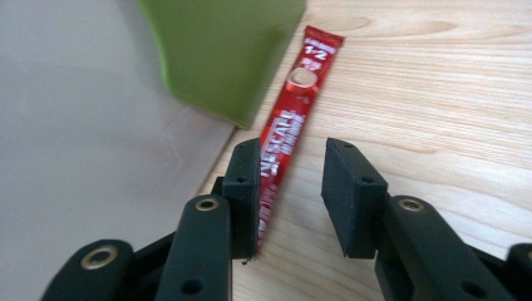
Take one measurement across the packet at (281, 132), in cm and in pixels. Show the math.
Real size ≈ 1.8 cm
Endpoints: (265, 126), (297, 139)
Size in the image = √((297 - 265)² + (139 - 126)²) = 35 px
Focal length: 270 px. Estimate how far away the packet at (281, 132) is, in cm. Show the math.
Distance = focal length × real size / size in the image = 270 × 1.8 / 35 = 13.9 cm
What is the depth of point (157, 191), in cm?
11.0
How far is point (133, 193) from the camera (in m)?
0.100
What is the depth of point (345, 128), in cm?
14.7
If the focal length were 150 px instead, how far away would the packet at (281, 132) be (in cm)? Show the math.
Distance = focal length × real size / size in the image = 150 × 1.8 / 35 = 7.7 cm
